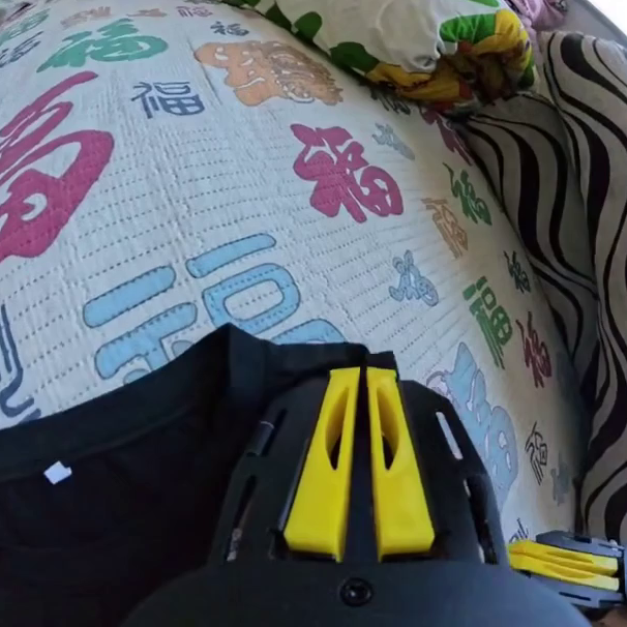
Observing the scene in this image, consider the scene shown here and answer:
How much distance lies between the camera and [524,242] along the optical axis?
41.7 cm

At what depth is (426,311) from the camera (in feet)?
0.744

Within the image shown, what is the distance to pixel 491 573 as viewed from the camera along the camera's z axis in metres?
0.034

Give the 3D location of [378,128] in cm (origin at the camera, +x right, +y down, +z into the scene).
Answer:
(6.6, -22.1, 30.6)

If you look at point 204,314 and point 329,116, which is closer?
point 204,314

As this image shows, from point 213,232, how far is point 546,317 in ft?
1.650

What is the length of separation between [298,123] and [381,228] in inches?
4.84

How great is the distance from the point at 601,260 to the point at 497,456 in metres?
0.297

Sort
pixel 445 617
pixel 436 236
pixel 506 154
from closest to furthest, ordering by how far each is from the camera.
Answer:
pixel 445 617 → pixel 436 236 → pixel 506 154

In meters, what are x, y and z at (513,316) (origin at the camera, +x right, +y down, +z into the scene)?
(0.255, -0.005, 0.319)

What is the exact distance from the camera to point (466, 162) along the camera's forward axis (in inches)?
16.20

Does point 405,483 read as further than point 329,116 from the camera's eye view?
No

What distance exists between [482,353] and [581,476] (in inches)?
14.31

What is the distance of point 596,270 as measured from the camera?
0.269 m

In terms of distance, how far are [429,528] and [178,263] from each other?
0.505 feet

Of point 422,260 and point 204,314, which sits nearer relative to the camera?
point 204,314

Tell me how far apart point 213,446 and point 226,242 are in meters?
0.107

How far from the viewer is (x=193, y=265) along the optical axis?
0.487 ft

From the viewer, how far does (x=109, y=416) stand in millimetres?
107

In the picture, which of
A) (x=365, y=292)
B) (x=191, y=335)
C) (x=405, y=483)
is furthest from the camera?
(x=365, y=292)

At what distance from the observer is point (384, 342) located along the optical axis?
0.192m

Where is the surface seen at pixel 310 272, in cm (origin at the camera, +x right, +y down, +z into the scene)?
(-0.2, -2.5, 18.3)

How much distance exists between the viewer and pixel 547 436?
27.3 centimetres
